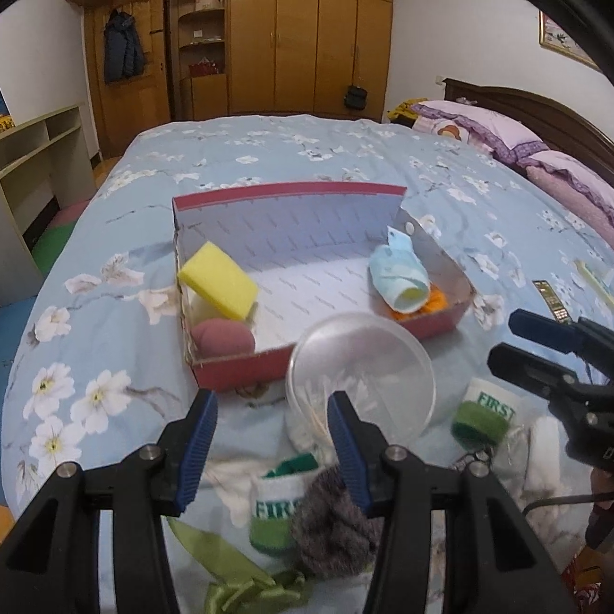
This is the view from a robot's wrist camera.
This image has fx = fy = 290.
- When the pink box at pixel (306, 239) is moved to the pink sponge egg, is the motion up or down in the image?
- down
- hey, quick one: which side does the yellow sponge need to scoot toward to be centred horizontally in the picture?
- right
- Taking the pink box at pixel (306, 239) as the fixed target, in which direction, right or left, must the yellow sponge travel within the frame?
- right
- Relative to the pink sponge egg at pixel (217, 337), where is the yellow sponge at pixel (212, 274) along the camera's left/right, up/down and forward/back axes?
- left 1 centimetre, up 5 centimetres, forward 2 centimetres
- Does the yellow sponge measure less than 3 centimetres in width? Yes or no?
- no
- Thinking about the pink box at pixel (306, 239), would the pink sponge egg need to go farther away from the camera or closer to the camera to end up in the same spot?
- farther
